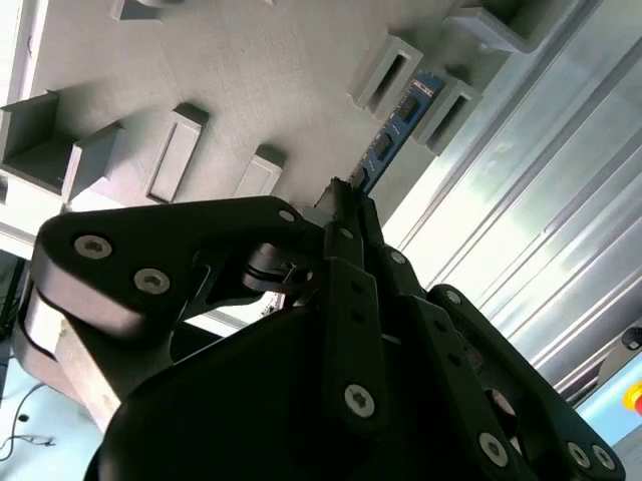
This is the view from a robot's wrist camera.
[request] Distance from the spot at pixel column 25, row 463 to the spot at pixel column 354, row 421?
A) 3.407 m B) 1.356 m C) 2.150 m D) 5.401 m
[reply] C
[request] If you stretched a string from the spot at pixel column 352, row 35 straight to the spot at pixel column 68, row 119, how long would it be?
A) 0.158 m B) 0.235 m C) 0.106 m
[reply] A
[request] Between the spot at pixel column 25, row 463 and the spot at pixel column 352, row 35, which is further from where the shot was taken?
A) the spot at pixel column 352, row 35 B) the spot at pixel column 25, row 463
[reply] B
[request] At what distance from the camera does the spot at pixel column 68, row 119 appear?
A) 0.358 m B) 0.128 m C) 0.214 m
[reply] C
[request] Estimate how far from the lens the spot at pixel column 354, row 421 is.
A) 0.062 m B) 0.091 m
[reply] A
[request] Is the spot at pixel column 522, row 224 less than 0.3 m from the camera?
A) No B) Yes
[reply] B
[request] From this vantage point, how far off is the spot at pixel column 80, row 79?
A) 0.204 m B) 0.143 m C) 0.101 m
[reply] A
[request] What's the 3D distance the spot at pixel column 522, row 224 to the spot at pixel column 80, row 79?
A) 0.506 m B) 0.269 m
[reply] B
